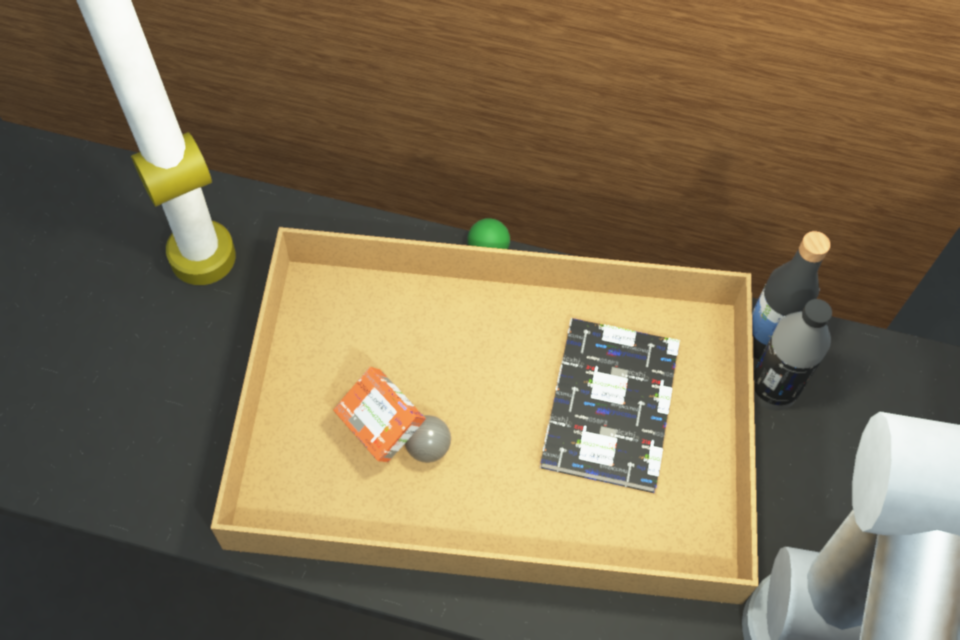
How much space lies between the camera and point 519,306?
57.31 inches

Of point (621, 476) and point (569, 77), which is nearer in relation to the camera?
point (621, 476)

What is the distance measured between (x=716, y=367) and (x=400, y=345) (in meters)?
0.40

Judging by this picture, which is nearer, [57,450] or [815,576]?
[815,576]

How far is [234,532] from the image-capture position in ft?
4.03

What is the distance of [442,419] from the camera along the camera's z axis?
4.508 feet

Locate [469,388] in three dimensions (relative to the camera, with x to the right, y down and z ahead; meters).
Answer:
(-0.013, 0.086, 1.396)

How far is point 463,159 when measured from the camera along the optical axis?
78.08 inches

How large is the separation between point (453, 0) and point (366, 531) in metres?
0.81

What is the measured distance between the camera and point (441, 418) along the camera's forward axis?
4.510 ft

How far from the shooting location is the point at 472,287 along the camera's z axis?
146.8cm

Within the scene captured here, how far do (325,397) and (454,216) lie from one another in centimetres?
82.9

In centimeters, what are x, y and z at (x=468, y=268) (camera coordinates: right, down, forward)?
(-1.5, -6.7, 145.0)

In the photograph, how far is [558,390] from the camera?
4.523ft

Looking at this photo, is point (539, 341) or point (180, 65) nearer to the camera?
point (539, 341)

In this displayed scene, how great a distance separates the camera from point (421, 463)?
1345 millimetres

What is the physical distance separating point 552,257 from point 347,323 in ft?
0.91
